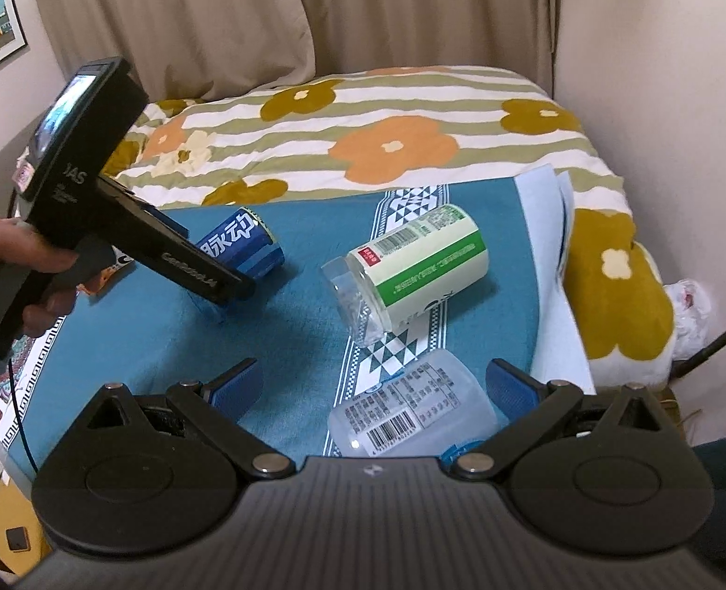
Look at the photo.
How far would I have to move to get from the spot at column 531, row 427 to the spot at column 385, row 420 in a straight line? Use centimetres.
Around 10.0 centimeters.
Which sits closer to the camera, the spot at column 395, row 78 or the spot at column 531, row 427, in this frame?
The spot at column 531, row 427.
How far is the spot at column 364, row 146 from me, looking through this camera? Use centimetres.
Around 75.0 centimeters.
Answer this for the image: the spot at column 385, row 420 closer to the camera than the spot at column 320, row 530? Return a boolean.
False
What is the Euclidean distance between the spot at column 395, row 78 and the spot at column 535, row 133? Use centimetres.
Around 51.0 centimeters.
